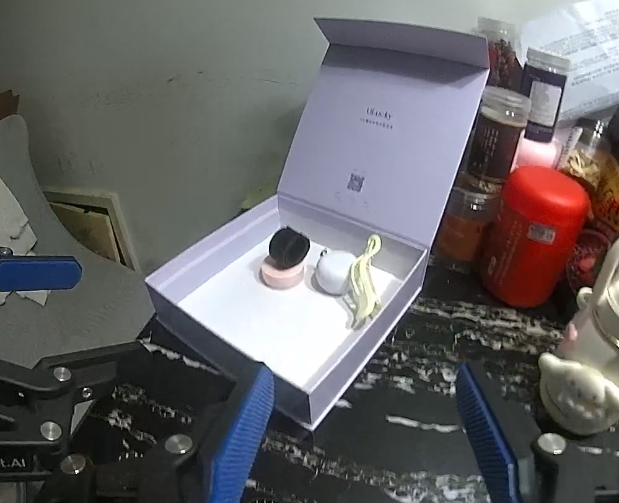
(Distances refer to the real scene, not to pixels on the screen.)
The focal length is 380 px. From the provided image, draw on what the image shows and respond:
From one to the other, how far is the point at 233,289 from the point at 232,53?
410 millimetres

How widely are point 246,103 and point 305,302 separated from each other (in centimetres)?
39.1

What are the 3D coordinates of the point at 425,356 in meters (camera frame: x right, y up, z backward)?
(0.115, -0.106, -0.359)

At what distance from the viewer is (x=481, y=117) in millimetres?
378

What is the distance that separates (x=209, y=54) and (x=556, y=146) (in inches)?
22.53

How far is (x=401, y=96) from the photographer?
1.375 feet

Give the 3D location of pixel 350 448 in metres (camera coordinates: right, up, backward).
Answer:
(0.030, -0.163, -0.286)

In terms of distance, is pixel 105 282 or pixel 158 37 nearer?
pixel 158 37

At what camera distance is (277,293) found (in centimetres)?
43.6

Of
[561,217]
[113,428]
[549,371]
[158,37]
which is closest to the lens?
[549,371]

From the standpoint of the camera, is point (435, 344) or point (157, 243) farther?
point (157, 243)

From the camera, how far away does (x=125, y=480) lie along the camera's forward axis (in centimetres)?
6.7

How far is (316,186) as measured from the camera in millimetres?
479

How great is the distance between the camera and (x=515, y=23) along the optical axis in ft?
1.34

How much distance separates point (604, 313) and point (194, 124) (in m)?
0.71

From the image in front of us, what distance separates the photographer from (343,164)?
45.8cm

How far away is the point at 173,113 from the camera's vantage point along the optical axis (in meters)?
0.69

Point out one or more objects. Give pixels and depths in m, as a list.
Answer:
- lilac box (219, 267): 0.463 m
- white character bottle (614, 335): 0.208 m
